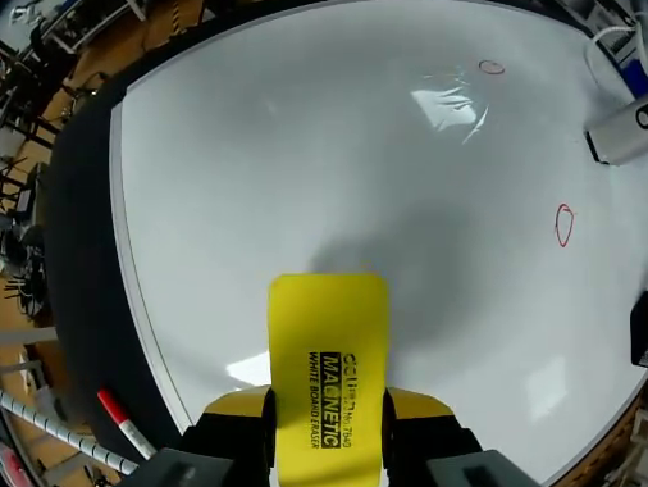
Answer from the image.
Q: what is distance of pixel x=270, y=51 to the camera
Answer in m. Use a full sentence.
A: Pixel x=270, y=51 lies at roughly 0.205 metres from the camera.
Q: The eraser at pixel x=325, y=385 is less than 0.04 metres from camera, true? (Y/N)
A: N
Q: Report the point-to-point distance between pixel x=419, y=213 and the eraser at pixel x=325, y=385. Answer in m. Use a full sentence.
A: The eraser at pixel x=325, y=385 lies at a distance from pixel x=419, y=213 of about 0.125 metres.
